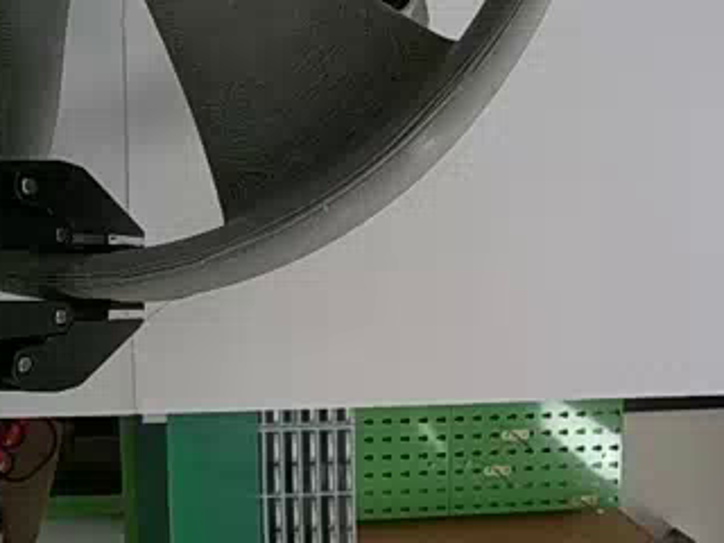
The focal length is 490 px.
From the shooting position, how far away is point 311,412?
3.708ft

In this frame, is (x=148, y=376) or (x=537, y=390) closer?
(x=148, y=376)

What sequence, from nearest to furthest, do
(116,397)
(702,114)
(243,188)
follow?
(243,188) < (116,397) < (702,114)

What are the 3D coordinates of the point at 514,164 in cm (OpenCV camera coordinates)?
(12.8, -9.1, 42.0)

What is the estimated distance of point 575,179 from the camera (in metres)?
0.426

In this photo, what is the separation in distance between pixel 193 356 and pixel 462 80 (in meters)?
0.350

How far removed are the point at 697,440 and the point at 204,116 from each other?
1.838m

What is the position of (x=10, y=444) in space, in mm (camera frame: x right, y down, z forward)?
(-606, 299, 802)

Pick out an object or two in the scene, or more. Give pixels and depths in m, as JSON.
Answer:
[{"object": "wheel", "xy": [311, 222], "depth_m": 0.119}]

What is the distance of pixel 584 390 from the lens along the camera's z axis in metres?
0.439

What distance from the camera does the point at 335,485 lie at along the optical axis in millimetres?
1136

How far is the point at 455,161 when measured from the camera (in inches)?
16.33

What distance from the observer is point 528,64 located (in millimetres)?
416

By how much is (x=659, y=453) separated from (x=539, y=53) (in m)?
1.521

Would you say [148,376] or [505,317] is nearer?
[148,376]

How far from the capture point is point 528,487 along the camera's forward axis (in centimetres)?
136.0

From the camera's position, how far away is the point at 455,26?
16.01 inches

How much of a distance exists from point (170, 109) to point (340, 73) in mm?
301
